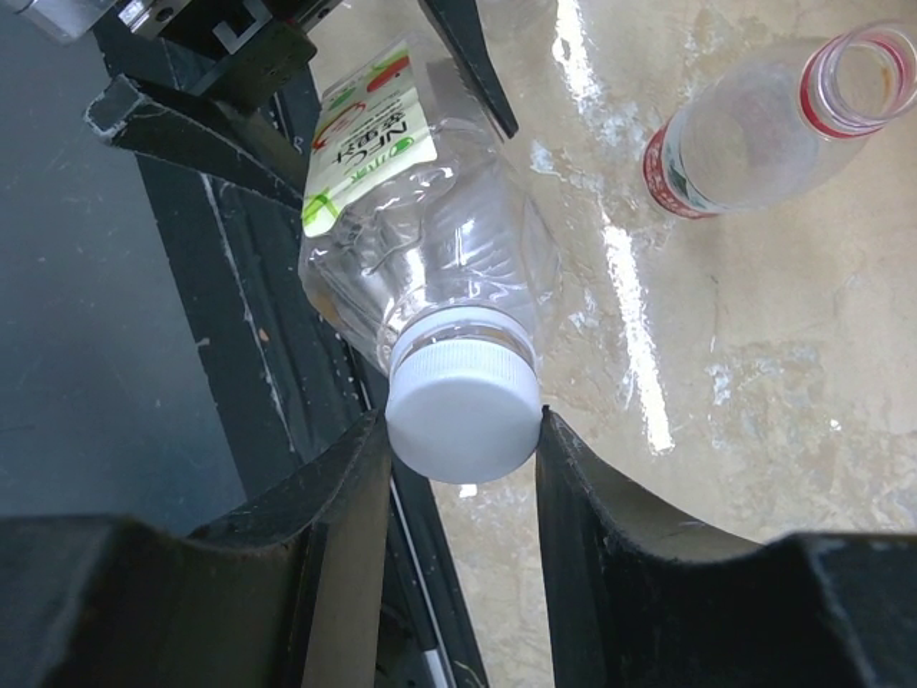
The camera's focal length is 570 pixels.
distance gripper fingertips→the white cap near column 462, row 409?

Around 1.7 centimeters.

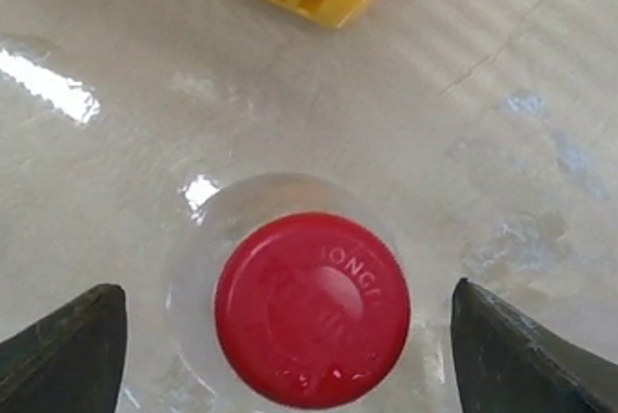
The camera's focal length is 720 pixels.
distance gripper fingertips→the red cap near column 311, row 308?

Around 3.5 centimeters.

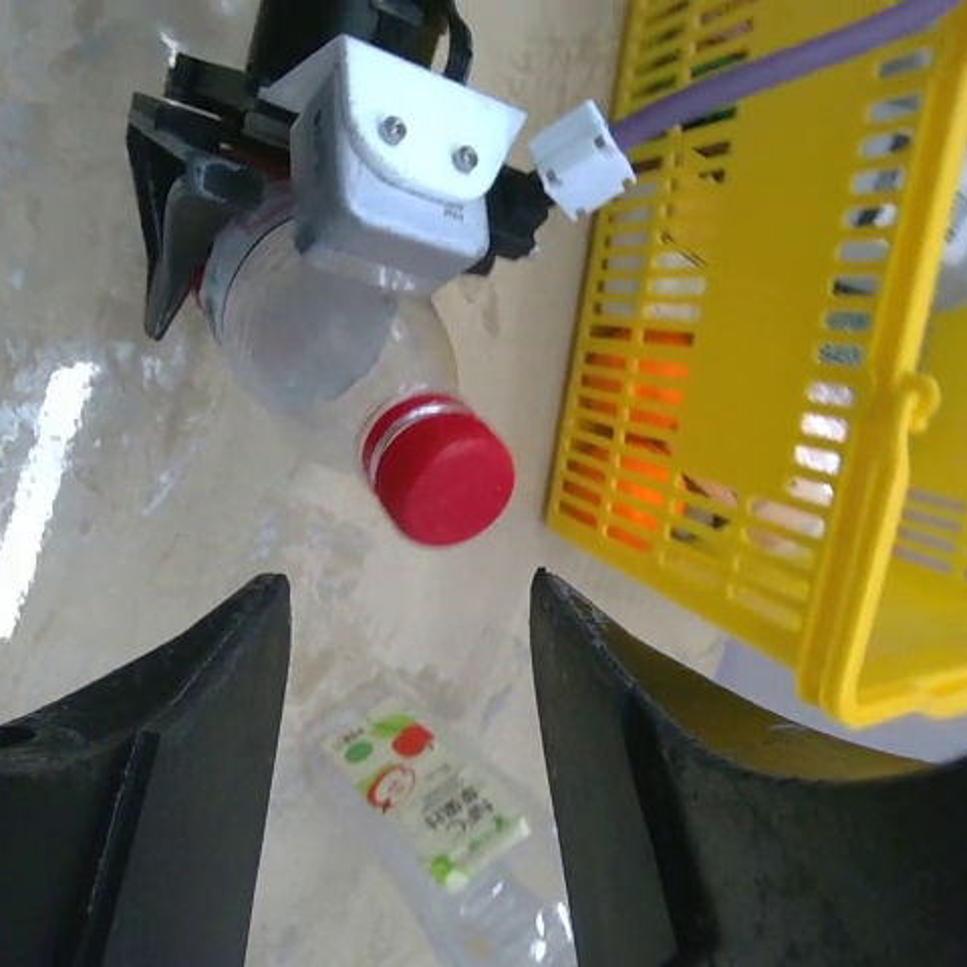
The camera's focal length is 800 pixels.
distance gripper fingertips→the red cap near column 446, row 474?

Around 3.3 centimeters.

